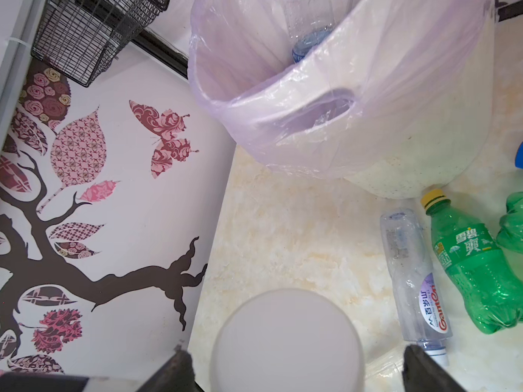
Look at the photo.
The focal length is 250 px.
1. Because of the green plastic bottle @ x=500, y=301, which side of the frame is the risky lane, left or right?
right
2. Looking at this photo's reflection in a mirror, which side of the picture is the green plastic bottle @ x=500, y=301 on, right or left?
left
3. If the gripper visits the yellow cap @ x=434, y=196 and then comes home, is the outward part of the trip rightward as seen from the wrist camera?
yes
